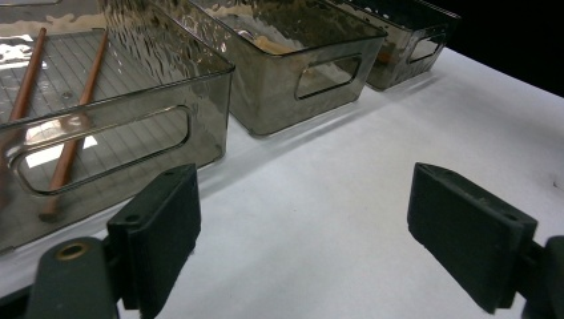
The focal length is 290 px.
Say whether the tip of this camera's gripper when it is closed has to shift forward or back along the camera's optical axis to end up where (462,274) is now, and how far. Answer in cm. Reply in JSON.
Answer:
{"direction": "back", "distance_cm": 3.5}

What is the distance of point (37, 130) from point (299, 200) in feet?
0.50

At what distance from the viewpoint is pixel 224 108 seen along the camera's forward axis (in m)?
0.19

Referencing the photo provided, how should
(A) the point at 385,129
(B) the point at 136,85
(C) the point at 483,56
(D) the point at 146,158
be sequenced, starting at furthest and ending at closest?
(C) the point at 483,56
(A) the point at 385,129
(B) the point at 136,85
(D) the point at 146,158

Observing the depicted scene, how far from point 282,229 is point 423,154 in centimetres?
17.1

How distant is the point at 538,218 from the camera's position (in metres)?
0.24

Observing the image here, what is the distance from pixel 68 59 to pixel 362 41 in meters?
0.29

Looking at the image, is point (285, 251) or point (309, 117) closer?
point (285, 251)

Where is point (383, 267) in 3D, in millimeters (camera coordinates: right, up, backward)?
(65, -69, -184)

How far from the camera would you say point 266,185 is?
21.6 centimetres

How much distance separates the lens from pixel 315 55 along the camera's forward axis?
0.22m

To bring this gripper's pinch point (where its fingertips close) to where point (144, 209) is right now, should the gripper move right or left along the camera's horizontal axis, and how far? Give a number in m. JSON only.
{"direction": "left", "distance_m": 0.042}

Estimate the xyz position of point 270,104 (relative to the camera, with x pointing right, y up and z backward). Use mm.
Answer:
(-9, 44, -229)

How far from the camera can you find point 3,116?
0.21 metres

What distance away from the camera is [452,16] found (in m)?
0.39

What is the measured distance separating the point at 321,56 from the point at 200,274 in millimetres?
179

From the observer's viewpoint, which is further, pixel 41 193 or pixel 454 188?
pixel 41 193

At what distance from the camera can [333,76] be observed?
1.145ft

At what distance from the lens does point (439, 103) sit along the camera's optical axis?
0.37 meters

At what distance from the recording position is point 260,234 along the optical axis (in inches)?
7.30

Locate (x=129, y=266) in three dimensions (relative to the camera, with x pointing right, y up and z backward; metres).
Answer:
(-0.033, -0.023, -0.063)

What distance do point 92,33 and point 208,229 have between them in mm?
296

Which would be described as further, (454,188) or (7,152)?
(7,152)

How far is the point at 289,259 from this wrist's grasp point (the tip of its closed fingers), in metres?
0.08

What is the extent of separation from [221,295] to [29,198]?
0.346 feet

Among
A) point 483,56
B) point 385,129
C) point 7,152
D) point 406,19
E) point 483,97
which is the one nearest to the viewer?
point 7,152

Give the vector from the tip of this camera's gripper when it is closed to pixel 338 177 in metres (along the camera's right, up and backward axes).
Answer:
(0.037, -0.007, -0.122)
